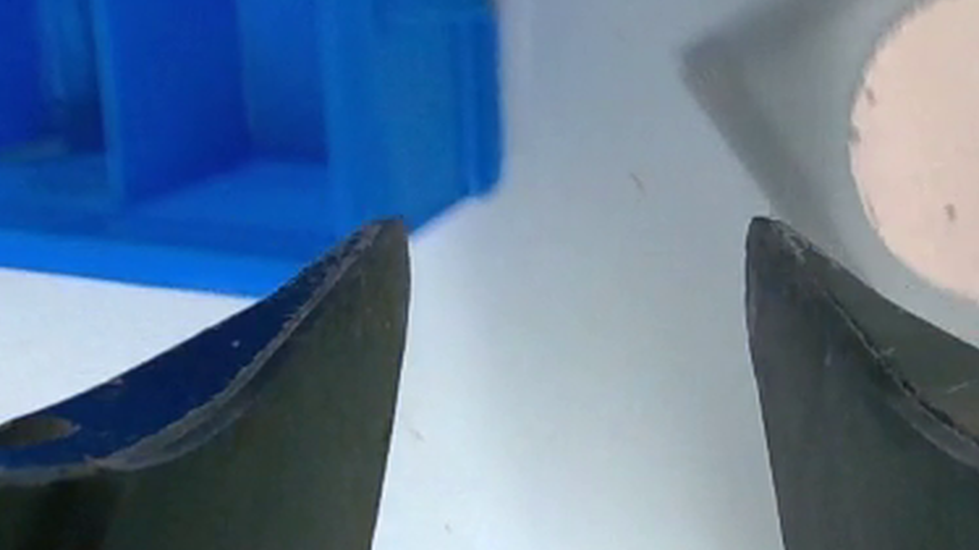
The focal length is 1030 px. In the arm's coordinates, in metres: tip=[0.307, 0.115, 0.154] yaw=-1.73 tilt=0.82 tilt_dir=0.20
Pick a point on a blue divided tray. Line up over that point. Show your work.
Blue divided tray: pixel (3, 61)
Where the gripper would land: (755, 125)
Error right in the image ≈ -0.235 m
Error up in the image ≈ 0.014 m
Image right, in the arm's axes = (cos(yaw), sin(yaw)) = (cos(-1.73), sin(-1.73)) = (-0.159, -0.987)
Image up, in the arm's axes = (-sin(yaw), cos(yaw)) = (0.987, -0.159)
Move = error right · image right + error up · image up = -0.235 · (-0.159, -0.987) + 0.014 · (0.987, -0.159) = (0.051, 0.230) m
New position = tip + move = (0.307, 0.115) + (0.051, 0.230) = (0.358, 0.345) m
Length of the move = √(0.051² + 0.230²) = 0.236 m
Lined up before the move (within 0.02 m)? 0.236 ≥ 0.02, so no
